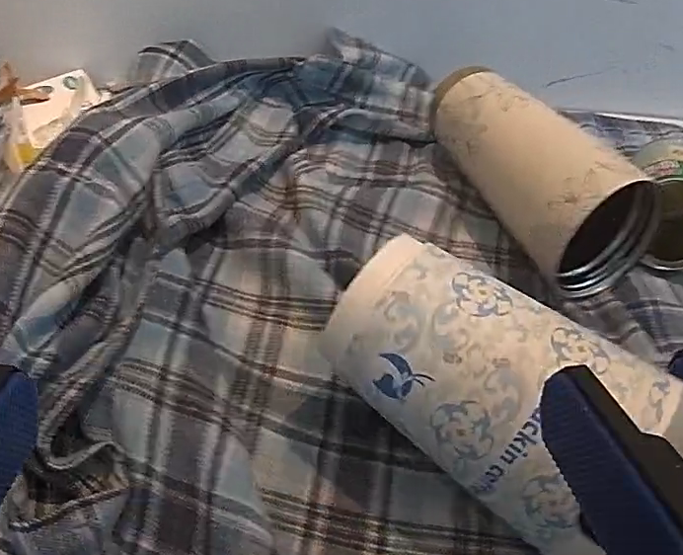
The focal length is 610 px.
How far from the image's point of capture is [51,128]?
0.373m

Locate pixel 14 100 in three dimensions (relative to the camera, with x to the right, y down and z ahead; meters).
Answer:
(-0.245, -0.127, 0.392)

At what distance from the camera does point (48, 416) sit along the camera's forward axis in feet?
0.665

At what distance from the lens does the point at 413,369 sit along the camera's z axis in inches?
8.38

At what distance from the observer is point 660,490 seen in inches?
3.04

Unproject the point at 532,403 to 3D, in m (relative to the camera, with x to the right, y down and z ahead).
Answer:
(0.064, 0.044, 0.196)

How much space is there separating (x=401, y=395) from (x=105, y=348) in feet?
0.394

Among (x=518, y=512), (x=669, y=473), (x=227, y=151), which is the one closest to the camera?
(x=669, y=473)

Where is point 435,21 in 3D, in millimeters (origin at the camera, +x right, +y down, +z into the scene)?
(80, -207, 462)

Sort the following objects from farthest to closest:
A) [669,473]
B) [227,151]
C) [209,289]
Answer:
[227,151] → [209,289] → [669,473]

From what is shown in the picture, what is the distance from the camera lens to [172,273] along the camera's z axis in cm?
30.1

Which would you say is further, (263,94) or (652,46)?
(652,46)

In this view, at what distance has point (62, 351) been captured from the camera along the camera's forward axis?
0.218m

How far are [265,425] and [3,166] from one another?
0.774 feet

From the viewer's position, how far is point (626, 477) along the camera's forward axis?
0.085 m

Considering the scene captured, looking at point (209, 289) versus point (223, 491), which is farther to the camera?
point (209, 289)

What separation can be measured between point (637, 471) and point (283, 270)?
25.2cm

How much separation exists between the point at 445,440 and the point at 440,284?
0.186 ft

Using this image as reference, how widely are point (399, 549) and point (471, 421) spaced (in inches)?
2.81

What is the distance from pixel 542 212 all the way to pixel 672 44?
334mm

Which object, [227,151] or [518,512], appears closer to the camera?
[518,512]

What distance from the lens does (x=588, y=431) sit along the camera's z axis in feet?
0.327

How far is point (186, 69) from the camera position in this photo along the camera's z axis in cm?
41.5
